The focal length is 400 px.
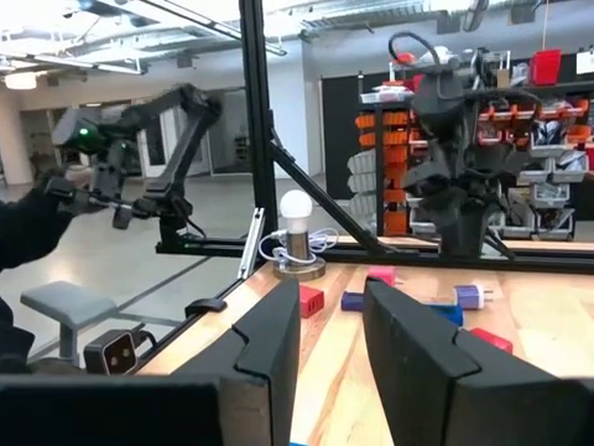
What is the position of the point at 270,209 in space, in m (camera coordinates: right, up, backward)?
(-0.053, 0.026, -0.796)

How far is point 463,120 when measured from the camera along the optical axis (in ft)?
1.734

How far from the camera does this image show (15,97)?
4986mm

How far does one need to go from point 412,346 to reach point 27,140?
243.74 inches

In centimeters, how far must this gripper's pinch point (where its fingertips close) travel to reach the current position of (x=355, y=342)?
40.5

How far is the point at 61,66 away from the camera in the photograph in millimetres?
5143

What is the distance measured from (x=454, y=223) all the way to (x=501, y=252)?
0.254 meters

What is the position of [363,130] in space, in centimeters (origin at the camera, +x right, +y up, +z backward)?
(44.9, 62.7, -274.3)

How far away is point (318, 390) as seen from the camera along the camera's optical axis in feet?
1.322

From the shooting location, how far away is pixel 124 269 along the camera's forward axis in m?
3.351

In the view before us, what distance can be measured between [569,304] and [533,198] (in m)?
1.766

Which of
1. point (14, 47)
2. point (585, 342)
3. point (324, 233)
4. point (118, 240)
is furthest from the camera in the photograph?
point (14, 47)

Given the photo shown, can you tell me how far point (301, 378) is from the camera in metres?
0.425

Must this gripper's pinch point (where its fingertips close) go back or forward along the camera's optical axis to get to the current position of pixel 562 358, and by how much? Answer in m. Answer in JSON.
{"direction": "forward", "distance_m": 0.322}

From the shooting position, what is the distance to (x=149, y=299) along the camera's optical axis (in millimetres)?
2711

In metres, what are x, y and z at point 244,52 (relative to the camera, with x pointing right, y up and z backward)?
(-0.098, 0.314, -0.741)

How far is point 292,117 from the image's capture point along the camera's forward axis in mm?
5416

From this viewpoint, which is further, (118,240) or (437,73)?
(118,240)

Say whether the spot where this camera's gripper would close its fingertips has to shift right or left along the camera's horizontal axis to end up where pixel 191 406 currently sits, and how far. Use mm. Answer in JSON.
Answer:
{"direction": "left", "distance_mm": 19}

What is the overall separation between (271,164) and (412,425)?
2.373 ft

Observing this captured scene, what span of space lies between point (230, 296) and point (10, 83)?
5.837 metres

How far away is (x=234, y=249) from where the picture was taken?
2.785 ft

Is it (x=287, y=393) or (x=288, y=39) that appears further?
(x=288, y=39)

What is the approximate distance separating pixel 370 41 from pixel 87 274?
13.666 feet

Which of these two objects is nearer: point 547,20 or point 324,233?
point 324,233

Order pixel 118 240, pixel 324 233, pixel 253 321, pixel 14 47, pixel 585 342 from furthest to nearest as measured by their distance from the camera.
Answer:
1. pixel 14 47
2. pixel 118 240
3. pixel 324 233
4. pixel 585 342
5. pixel 253 321

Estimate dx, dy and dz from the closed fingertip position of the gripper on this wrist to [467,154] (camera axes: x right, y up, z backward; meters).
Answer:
(0.213, 0.109, -0.418)
